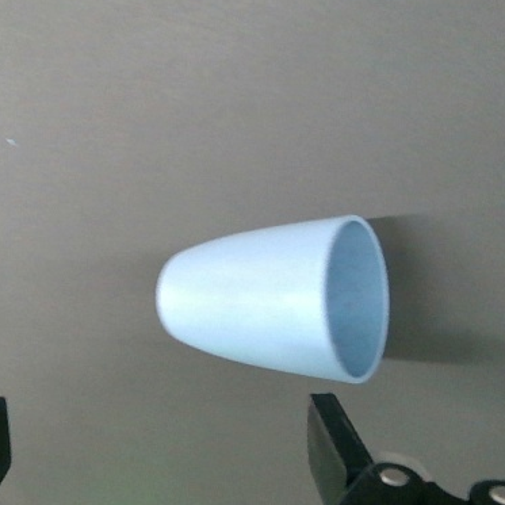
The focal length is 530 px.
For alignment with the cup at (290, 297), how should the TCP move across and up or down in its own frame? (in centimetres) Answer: right 5.1, then up 2.9
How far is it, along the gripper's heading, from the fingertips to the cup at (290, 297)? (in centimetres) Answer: 6.3
